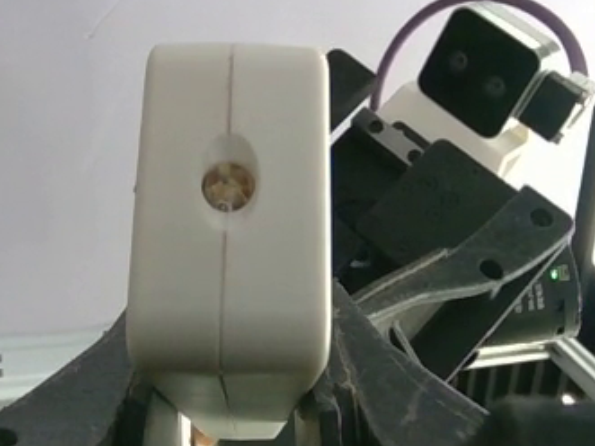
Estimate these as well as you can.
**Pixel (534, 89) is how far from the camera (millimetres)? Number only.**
302

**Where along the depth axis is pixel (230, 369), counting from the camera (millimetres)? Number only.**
75

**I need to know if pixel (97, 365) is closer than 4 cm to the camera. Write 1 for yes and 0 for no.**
0

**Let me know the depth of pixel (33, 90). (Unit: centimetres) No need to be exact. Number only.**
78

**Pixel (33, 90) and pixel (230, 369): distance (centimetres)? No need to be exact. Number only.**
77

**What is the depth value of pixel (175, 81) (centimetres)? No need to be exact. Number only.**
8

